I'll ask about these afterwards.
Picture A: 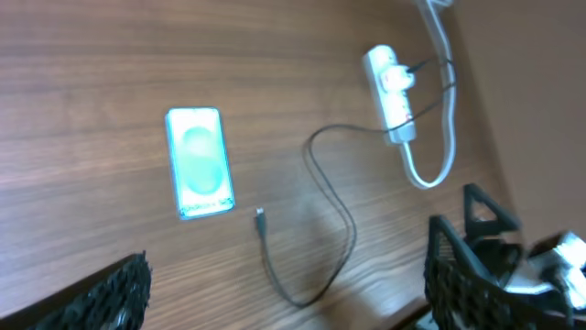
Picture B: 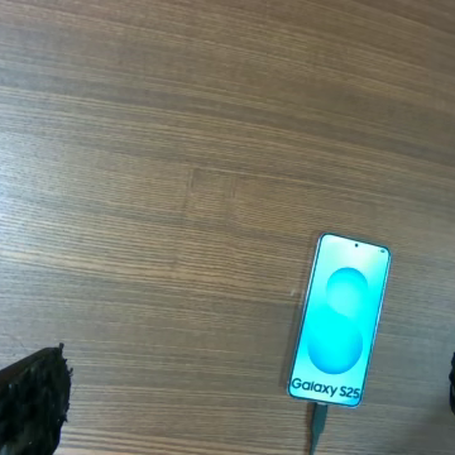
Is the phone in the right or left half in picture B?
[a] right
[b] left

a

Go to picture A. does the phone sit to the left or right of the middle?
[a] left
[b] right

a

